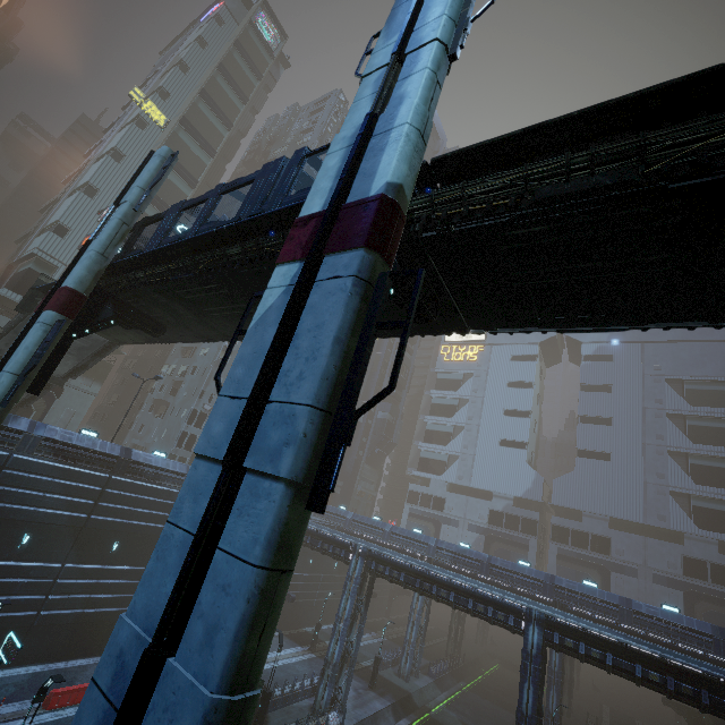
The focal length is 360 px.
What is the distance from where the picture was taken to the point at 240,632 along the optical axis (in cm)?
369

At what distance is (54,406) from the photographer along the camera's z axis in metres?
39.5

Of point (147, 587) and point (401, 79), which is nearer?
point (147, 587)

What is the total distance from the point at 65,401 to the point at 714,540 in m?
82.9

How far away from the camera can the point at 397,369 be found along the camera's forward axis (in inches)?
177

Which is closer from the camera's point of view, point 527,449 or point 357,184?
point 357,184

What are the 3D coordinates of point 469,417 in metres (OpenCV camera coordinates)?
(21.71, 11.14, 73.50)

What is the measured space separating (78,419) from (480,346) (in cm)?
7032

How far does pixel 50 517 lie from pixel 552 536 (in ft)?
209

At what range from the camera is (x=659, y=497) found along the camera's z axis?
174ft

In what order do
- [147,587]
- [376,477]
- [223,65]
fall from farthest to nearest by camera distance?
[376,477] → [223,65] → [147,587]

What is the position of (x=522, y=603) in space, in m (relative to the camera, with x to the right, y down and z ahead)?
(10.28, 15.44, 23.25)

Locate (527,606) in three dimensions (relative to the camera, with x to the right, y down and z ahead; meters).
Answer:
(10.47, 15.51, 23.03)

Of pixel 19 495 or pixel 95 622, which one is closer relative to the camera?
pixel 19 495

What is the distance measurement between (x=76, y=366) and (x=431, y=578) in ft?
99.3

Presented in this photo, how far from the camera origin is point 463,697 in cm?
4116

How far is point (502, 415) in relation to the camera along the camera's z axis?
70.4 meters

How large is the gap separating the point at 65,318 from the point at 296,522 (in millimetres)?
14547

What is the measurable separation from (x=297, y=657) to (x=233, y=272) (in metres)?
40.4

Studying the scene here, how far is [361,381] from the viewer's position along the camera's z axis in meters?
4.80

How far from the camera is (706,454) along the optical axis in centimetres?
5291

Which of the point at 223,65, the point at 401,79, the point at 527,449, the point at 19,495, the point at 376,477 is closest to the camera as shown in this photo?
the point at 401,79

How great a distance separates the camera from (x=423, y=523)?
68500 mm
